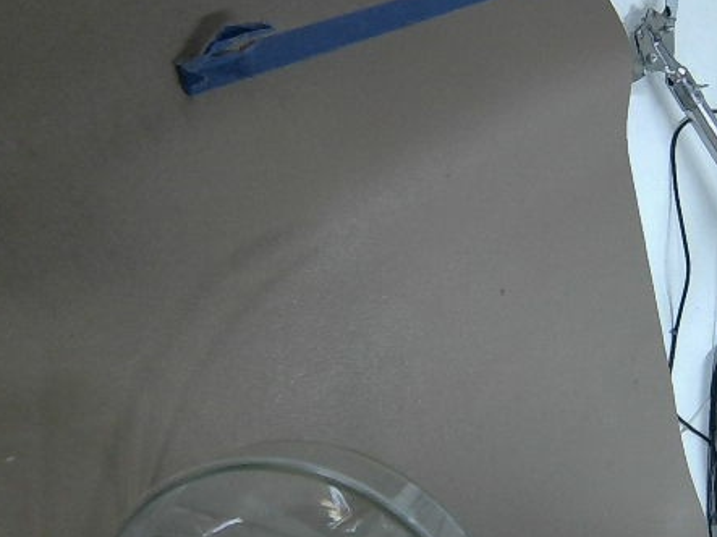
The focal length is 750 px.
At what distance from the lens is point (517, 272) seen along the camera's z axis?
32.3cm

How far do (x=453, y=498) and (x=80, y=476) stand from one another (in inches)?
5.97

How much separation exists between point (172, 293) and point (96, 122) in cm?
5.1

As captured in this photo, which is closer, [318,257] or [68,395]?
[68,395]

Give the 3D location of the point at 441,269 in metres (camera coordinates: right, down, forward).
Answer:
(0.032, 0.000, 0.292)

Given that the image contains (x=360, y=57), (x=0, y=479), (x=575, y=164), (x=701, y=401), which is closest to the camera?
(x=0, y=479)

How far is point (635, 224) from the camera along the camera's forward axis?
0.382 meters

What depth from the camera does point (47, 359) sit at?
20.0 cm

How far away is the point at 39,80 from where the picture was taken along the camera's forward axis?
0.644 ft

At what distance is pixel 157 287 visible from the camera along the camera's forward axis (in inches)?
8.61

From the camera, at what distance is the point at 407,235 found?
280mm

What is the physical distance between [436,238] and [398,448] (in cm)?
8.1

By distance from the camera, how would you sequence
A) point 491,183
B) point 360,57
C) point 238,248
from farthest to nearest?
point 491,183 > point 360,57 > point 238,248

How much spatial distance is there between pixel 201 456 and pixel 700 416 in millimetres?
562

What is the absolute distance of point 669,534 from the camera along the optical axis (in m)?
0.421

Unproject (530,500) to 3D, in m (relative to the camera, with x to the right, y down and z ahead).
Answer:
(0.078, 0.105, 0.335)

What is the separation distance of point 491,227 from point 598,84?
10.3 cm

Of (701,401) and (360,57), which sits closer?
(360,57)

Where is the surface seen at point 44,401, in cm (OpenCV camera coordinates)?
(-8.0, 3.4, 20.0)

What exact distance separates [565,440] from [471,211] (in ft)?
0.419

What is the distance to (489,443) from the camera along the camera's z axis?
0.315 meters

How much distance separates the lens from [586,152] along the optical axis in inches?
13.86

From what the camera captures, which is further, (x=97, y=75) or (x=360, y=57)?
(x=360, y=57)
